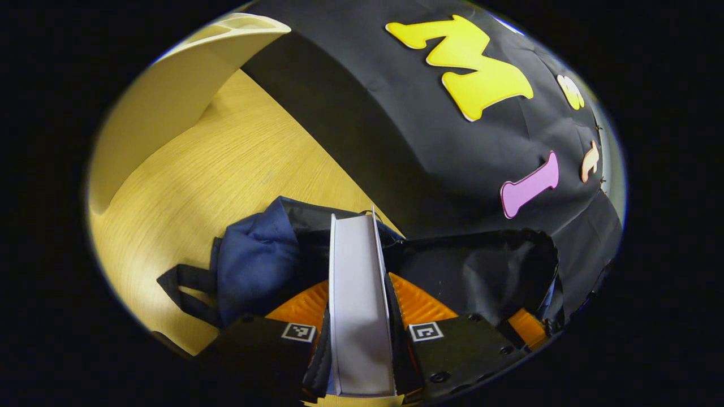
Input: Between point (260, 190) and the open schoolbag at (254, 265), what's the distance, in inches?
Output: Roughly 4.9 inches in a straight line.
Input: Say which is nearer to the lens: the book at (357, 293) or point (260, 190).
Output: The book at (357, 293) is in front.
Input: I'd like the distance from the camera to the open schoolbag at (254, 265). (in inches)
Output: 5.3 inches.
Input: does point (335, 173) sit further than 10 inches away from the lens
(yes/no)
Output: Yes
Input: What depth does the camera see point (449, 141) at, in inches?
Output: Point (449, 141) sits about 14.2 inches away.
